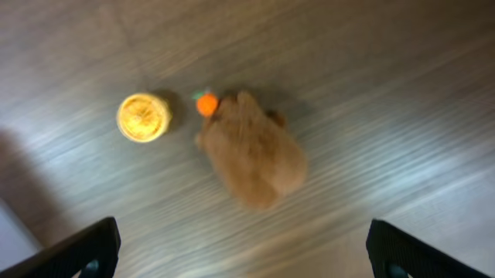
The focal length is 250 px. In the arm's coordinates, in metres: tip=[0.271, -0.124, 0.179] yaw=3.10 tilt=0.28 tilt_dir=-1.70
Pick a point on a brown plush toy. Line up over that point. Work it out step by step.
Brown plush toy: pixel (255, 154)
Spot straight below the gripper: (242, 158)
Gap right in the picture ≈ 0.011 m
Gap up in the picture ≈ 0.003 m
Picture right, in the arm's axes = (cos(yaw), sin(yaw)) = (cos(3.10), sin(3.10)) = (-0.999, 0.042)
Picture up, in the arm's axes = (-sin(yaw), cos(yaw)) = (-0.042, -0.999)
Move = gap right * picture right + gap up * picture up = 0.011 * (-0.999, 0.042) + 0.003 * (-0.042, -0.999) = (-0.011, -0.003) m
Goal = tip + move = (0.271, -0.124) + (-0.011, -0.003) = (0.260, -0.127) m
Distance to move = sqrt((-0.011)^2 + (-0.003)^2) = 0.011 m
Lined up to begin with (within 0.02 m)? 0.011 < 0.02, so yes
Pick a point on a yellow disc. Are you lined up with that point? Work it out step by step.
Yellow disc: pixel (143, 114)
Spot straight below the gripper: (242, 158)
Gap right in the picture ≈ -0.104 m
Gap up in the picture ≈ 0.033 m
Picture right, in the arm's axes = (cos(yaw), sin(yaw)) = (cos(3.10), sin(3.10)) = (-0.999, 0.042)
Picture up, in the arm's axes = (-sin(yaw), cos(yaw)) = (-0.042, -0.999)
Move = gap right * picture right + gap up * picture up = -0.104 * (-0.999, 0.042) + 0.033 * (-0.042, -0.999) = (0.103, -0.037) m
Goal = tip + move = (0.271, -0.124) + (0.103, -0.037) = (0.374, -0.161) m
Distance to move = sqrt(0.103^2 + (-0.037)^2) = 0.109 m
Lined up (within 0.02 m)? 0.109 >= 0.02, so no
